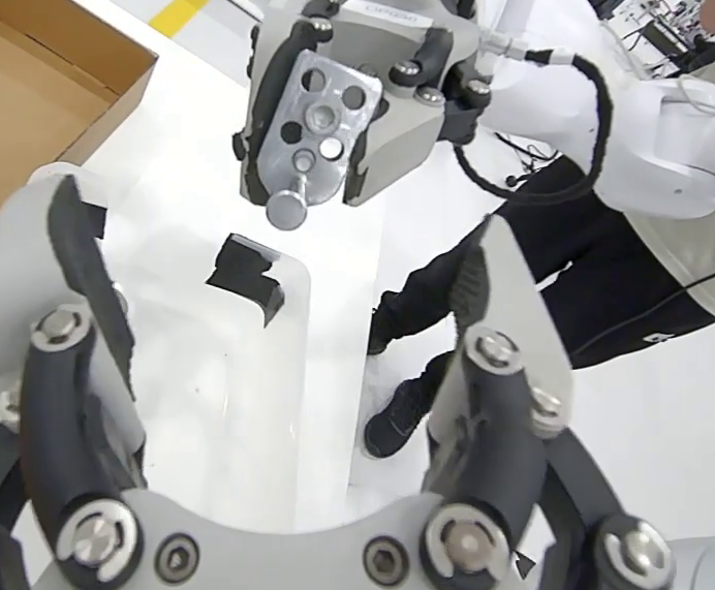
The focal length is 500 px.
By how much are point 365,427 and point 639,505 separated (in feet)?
3.802

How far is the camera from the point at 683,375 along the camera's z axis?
265.2 centimetres

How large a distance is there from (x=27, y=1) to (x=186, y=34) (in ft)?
4.744

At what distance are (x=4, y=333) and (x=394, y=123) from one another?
115 millimetres

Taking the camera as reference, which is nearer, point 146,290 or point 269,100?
point 269,100

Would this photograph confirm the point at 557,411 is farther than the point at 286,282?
No

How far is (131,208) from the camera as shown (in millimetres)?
408

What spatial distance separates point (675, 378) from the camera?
2.581m

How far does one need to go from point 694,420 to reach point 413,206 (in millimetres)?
1640

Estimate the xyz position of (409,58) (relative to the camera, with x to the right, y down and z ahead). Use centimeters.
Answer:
(2.0, -8.7, 17.7)

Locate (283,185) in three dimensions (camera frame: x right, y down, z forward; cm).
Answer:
(-2.1, -3.1, 14.0)

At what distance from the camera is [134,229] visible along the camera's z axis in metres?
0.399

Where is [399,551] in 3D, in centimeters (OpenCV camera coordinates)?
(0.5, 3.1, 6.5)

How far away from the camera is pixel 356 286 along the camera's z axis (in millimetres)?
539

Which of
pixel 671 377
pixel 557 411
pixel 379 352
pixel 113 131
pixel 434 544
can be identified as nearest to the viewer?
pixel 434 544

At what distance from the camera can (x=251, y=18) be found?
6.333 feet

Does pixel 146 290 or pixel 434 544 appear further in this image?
pixel 146 290

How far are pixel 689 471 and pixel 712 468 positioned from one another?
0.218 m

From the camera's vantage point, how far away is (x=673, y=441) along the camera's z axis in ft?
7.473

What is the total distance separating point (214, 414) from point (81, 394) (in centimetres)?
31.2

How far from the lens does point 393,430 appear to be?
4.246 ft

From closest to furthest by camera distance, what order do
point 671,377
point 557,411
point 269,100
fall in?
point 557,411 < point 269,100 < point 671,377

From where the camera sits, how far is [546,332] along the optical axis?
0.101m
